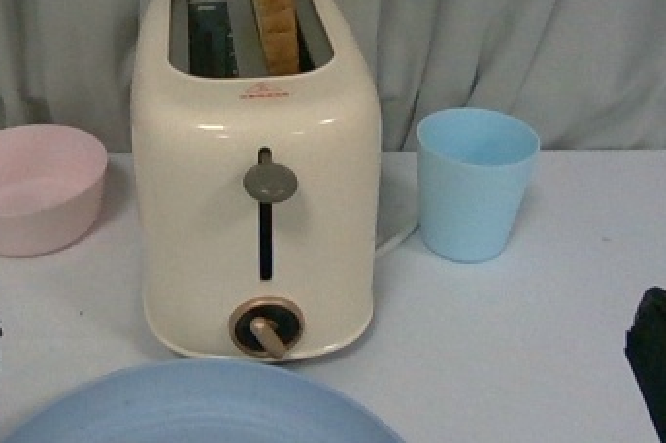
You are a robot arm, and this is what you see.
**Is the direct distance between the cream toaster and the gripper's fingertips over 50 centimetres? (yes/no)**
No.

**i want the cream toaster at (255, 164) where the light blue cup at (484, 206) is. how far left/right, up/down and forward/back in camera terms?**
14.8 centimetres to the right; 3.0 centimetres down; 12.0 centimetres forward.

